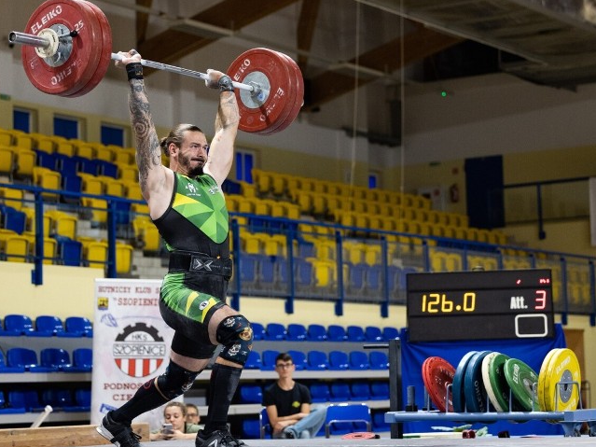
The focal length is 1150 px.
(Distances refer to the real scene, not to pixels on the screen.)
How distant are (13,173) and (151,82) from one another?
4.66 metres

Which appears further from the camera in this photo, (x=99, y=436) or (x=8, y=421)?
(x=8, y=421)

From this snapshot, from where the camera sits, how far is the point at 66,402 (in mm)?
11251

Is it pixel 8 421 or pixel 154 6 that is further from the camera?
pixel 154 6

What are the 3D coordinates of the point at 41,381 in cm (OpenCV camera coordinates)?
(-243, 150, 1091)

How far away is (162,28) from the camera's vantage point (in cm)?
2094

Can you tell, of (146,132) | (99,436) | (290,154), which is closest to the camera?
(146,132)

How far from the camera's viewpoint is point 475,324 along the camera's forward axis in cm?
927

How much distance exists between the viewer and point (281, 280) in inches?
569

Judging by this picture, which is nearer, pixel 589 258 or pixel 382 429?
pixel 382 429

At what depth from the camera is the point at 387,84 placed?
27.1 metres

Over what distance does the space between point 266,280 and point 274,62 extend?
797 centimetres

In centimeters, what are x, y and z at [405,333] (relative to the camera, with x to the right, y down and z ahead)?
(91, 94, 981)

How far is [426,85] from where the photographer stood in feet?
88.6

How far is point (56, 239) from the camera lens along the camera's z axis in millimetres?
12077

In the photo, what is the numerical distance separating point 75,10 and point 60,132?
1456 centimetres

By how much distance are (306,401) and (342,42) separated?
14.6m

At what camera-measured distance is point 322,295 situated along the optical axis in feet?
49.5

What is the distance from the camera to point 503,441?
6616mm

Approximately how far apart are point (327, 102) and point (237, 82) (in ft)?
61.8

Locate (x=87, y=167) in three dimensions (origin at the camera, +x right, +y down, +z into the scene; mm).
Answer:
(-3337, -886, 18198)

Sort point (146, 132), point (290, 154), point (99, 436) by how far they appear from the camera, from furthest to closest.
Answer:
point (290, 154) → point (99, 436) → point (146, 132)

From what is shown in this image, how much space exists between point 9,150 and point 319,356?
6.00m
